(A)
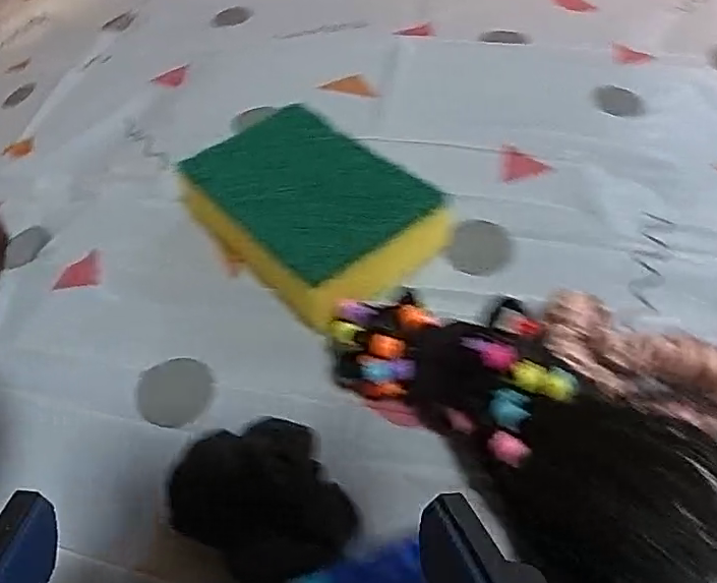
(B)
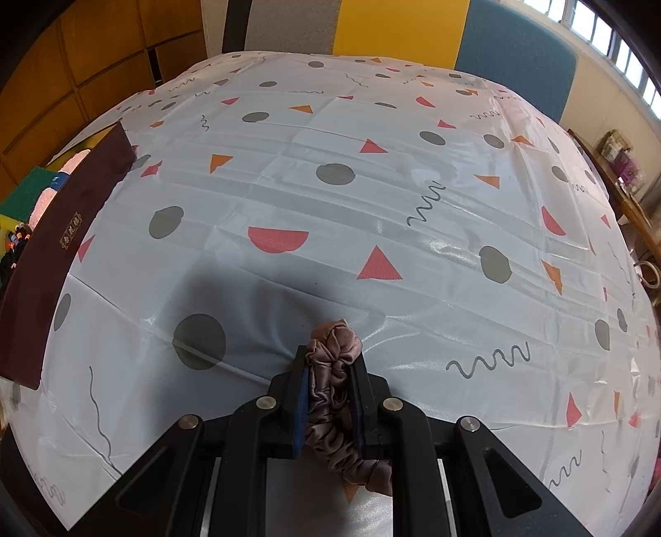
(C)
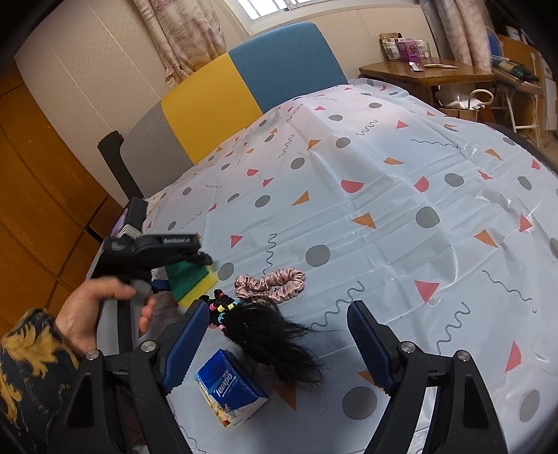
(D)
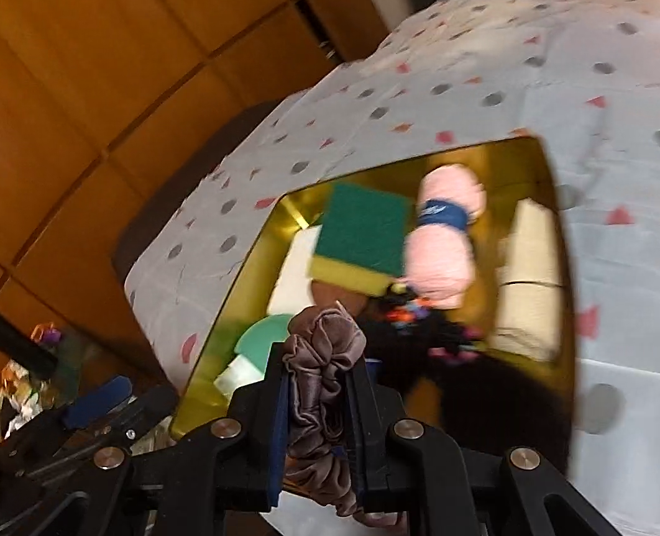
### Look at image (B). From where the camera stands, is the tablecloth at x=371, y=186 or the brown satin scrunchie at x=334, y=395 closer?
the brown satin scrunchie

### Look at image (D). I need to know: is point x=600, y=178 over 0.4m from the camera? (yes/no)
no

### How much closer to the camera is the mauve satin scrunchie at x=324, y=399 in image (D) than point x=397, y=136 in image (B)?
0.120m

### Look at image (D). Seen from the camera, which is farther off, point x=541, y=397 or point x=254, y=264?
point x=254, y=264

